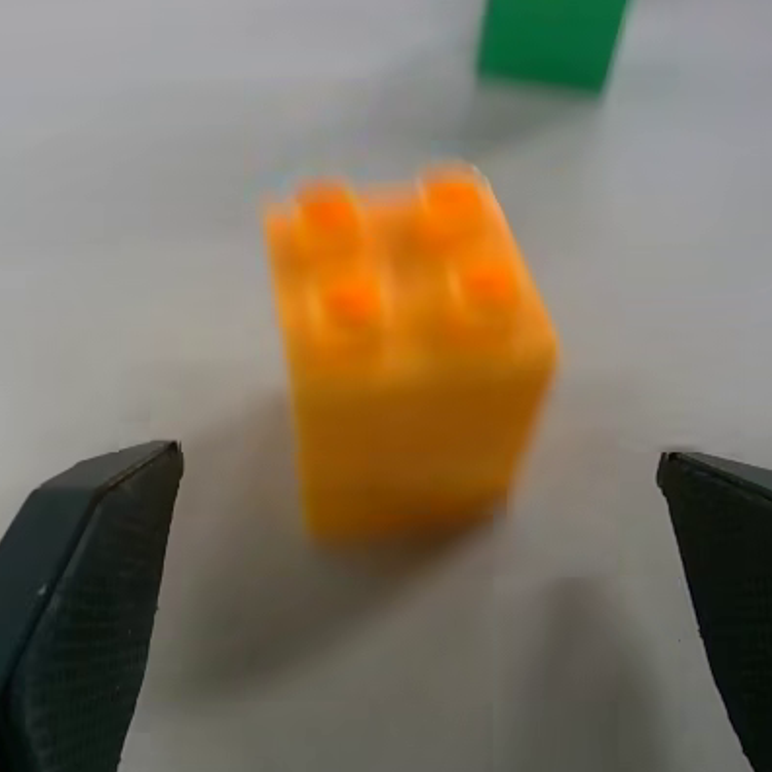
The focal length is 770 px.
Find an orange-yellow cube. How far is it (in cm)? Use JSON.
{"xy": [408, 349], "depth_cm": 9.0}
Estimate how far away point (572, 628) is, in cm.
10.4
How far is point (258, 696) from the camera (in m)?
0.098
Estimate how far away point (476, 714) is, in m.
0.098
